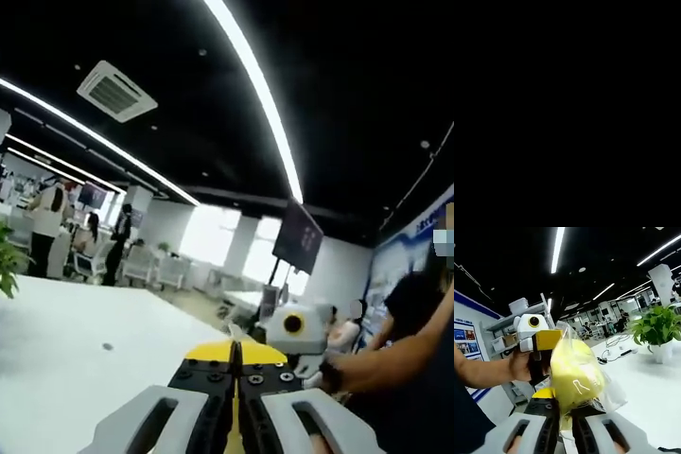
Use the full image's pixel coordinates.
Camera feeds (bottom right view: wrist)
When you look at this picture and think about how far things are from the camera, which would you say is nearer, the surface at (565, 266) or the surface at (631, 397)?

surface at (631, 397)

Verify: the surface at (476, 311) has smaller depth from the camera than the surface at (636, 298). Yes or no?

Yes.

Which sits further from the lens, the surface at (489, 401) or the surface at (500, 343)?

surface at (500, 343)

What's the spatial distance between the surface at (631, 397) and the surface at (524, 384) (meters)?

1.09

